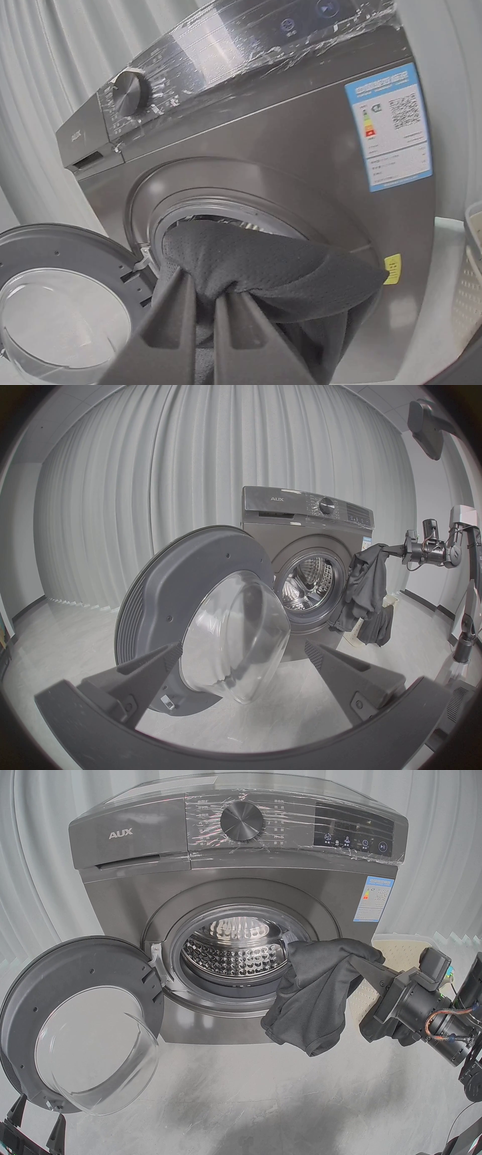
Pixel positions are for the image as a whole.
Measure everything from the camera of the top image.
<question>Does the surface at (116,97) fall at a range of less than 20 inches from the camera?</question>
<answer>yes</answer>
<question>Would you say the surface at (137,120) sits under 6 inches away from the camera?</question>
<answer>no</answer>
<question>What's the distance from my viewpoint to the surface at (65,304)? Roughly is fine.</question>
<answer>14 inches</answer>
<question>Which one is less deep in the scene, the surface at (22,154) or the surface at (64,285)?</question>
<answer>the surface at (64,285)</answer>
